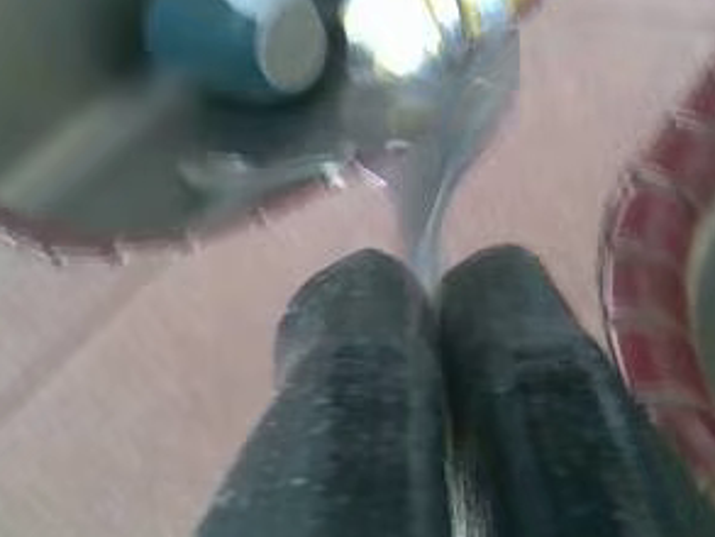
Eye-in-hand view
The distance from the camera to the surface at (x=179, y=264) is 0.251 m.
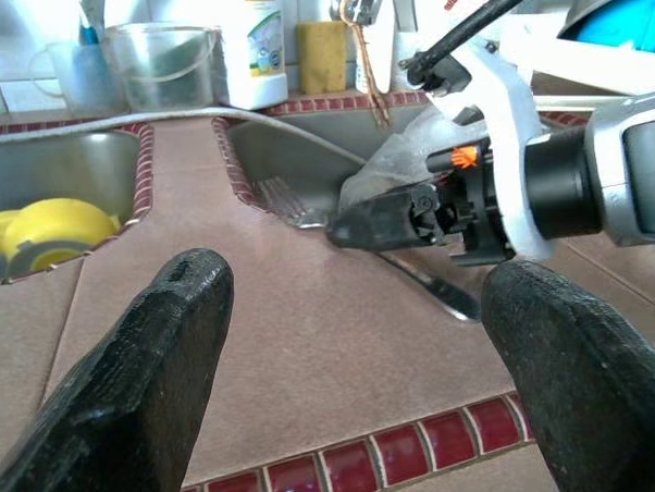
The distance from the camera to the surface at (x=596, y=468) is 0.065 m.
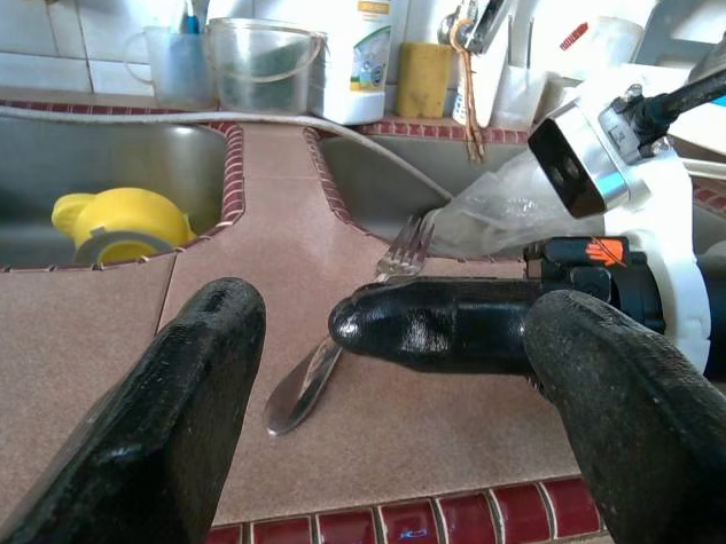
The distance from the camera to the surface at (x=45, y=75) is 0.535 m.
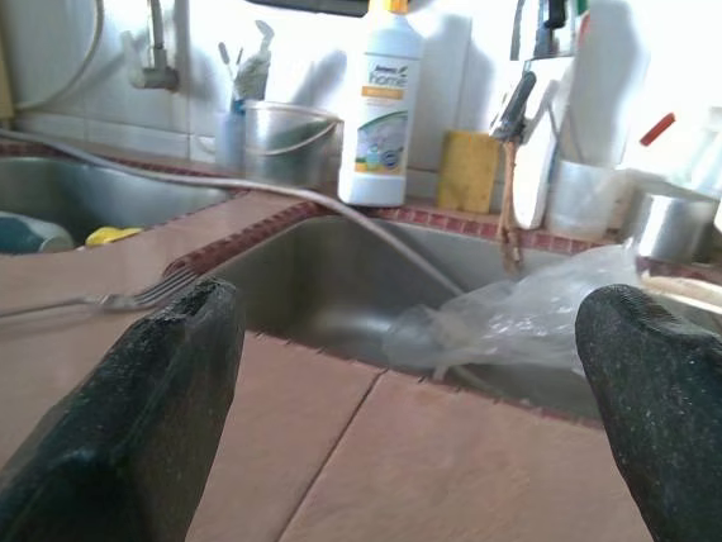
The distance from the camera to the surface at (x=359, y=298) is 0.617 m.
